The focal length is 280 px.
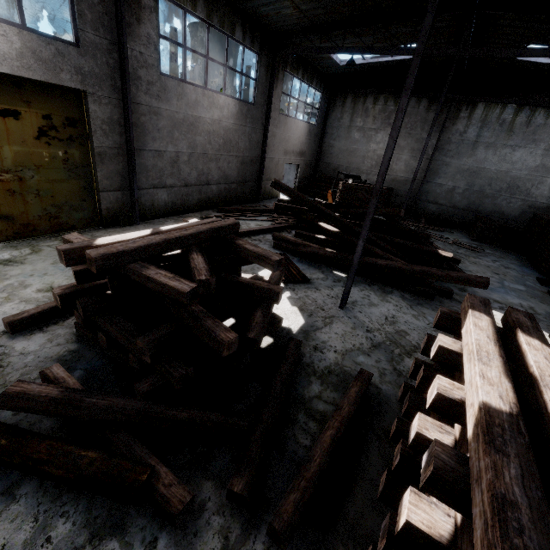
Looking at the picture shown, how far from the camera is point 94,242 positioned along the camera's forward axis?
378 centimetres

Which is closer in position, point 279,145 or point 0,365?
point 0,365

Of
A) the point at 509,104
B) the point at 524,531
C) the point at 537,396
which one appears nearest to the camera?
the point at 524,531

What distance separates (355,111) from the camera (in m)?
19.5

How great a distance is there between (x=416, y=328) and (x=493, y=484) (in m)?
5.50

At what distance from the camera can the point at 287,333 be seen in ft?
18.4

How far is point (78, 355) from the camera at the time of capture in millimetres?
4312

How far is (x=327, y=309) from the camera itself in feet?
21.8

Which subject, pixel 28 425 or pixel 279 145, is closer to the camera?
pixel 28 425

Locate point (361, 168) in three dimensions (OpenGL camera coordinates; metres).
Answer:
(6.44, 7.91, -20.50)

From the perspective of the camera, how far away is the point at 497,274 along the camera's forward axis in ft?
35.9

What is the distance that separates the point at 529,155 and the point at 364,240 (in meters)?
17.1

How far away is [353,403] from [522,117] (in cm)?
2029

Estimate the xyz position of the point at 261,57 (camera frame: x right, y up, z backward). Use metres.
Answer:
(-0.62, 10.13, -12.79)

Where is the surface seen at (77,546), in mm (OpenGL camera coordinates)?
(-1743, -2403, -2430)

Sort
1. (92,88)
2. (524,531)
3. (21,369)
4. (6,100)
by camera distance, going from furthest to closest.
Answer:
(92,88) > (6,100) > (21,369) > (524,531)

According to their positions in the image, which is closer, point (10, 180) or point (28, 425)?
point (28, 425)

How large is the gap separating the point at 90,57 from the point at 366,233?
855 cm

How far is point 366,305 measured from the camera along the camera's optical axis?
711cm

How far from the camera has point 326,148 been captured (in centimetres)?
2127

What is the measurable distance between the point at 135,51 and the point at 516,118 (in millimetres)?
19471

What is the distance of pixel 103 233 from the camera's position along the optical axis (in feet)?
28.9

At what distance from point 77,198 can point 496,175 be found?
21.6 m
